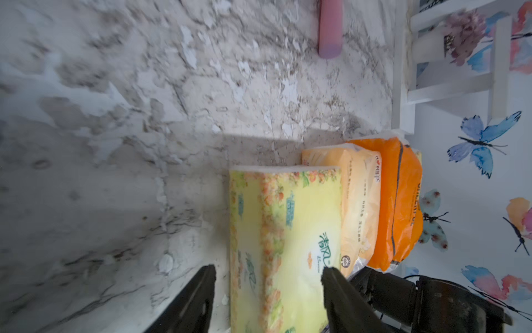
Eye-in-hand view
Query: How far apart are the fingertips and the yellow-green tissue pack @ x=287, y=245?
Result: About 2.6 centimetres.
